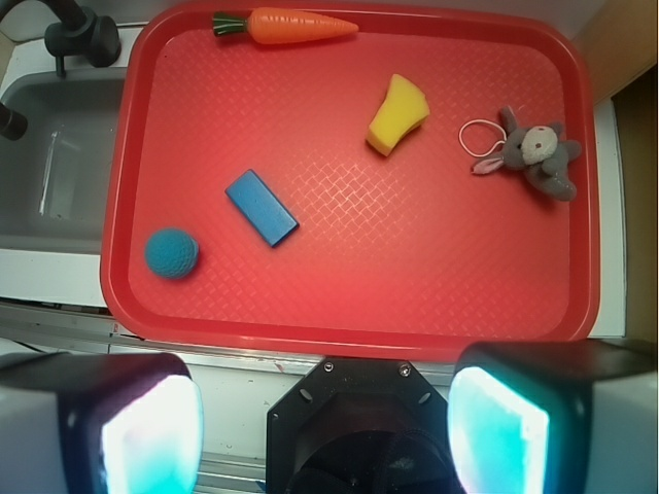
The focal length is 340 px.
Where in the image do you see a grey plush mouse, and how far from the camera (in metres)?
(535, 155), 0.259 metres

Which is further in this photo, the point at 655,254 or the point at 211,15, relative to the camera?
the point at 211,15

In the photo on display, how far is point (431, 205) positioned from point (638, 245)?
0.193m

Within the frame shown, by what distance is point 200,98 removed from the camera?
307 millimetres

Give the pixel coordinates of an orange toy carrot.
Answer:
[287, 27]

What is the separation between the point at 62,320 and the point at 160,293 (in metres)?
0.095

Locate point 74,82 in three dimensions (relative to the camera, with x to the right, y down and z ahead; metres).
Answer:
(-0.239, -0.169, 0.318)

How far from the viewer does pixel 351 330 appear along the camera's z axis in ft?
0.934

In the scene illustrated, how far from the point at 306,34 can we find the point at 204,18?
101 millimetres

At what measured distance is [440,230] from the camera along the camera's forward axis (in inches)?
11.44

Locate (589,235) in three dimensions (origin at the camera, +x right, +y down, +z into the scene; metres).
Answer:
(0.238, -0.014, 0.276)

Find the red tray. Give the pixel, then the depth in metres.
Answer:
(412,310), 0.285 metres

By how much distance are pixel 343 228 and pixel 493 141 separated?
15.7 centimetres

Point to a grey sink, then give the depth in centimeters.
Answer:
[50,175], 31.5 centimeters

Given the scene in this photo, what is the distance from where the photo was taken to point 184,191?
0.299 m

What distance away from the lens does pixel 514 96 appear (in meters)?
0.301

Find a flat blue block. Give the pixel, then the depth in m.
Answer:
(262, 207), 0.280 m

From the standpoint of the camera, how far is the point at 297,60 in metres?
0.309

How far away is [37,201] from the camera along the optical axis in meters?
0.310

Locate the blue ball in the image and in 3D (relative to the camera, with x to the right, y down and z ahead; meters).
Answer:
(170, 253), at (-0.110, 0.001, 0.259)

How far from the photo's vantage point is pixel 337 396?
0.261m
